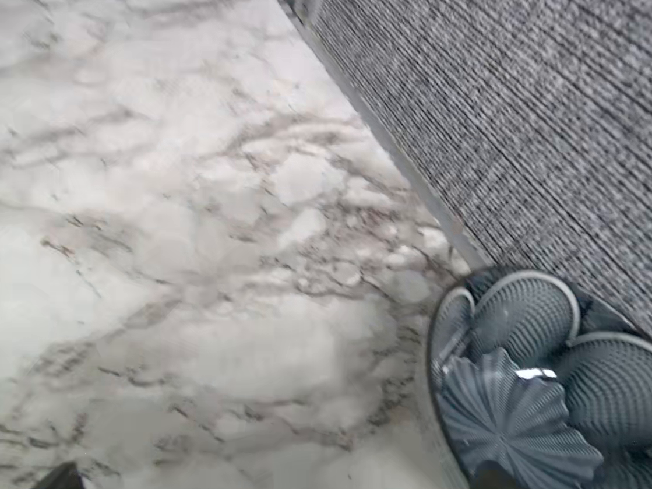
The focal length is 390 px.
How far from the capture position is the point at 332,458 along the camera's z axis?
0.17 metres

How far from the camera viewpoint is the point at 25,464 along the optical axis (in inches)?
5.23

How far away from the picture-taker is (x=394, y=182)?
290 mm

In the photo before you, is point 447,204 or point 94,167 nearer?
point 94,167

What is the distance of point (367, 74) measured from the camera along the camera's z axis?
39.3 centimetres

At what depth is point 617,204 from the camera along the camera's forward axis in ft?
0.88

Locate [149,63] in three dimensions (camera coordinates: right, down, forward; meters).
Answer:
(-0.137, -0.130, 0.296)

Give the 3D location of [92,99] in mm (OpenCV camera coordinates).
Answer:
(-160, -92, 255)

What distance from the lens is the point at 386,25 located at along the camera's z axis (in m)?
0.39

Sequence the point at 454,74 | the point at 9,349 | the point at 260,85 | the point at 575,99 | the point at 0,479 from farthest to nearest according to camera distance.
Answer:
1. the point at 454,74
2. the point at 260,85
3. the point at 575,99
4. the point at 9,349
5. the point at 0,479

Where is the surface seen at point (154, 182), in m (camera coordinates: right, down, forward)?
(-0.104, -0.034, 0.226)

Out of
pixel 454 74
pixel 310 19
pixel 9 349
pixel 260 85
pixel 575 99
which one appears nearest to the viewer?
pixel 9 349

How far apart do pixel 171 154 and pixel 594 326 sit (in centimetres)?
25.3

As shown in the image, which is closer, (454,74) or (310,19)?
(454,74)

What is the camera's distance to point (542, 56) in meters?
0.30

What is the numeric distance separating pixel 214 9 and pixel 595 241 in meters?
0.36

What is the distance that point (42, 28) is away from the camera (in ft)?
0.94

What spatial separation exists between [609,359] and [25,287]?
0.28 m

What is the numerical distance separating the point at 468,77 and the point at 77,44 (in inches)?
12.08

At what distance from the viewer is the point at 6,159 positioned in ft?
0.68

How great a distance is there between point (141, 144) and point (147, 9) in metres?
0.17

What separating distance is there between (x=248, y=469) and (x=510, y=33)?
12.82 inches

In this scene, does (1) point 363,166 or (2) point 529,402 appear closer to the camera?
(2) point 529,402
